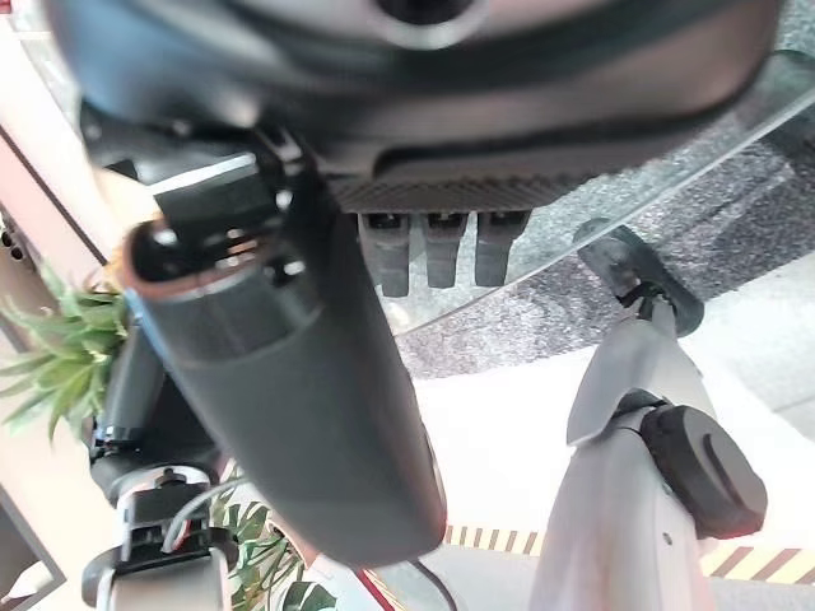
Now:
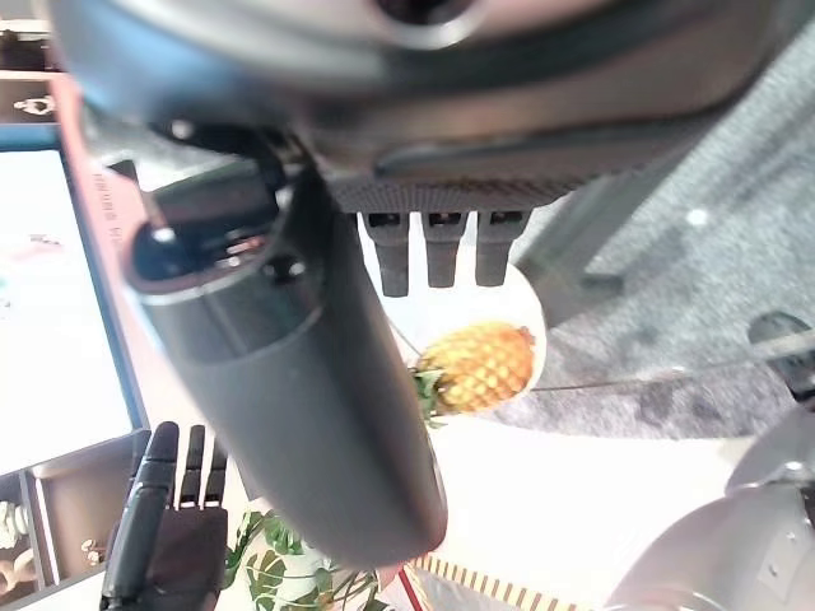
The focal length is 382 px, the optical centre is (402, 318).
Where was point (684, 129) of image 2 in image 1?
on the gripper
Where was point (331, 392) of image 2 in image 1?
on the gripper
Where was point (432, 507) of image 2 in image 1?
on the gripper
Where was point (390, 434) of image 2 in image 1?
on the gripper
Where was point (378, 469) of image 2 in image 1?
moved
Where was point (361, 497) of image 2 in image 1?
moved
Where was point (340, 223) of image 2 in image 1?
on the gripper
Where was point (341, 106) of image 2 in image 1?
on the gripper
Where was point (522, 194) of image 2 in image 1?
on the gripper
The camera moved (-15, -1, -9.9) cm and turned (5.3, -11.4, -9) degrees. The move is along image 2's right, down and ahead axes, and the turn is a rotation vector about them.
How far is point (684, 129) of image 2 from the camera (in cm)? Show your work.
Same point in image 1: it moves with the camera, so can't triangulate
Depth ≈ 5.8 cm
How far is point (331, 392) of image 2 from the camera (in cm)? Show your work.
Same point in image 1: it moves with the camera, so can't triangulate
Depth ≈ 8.2 cm
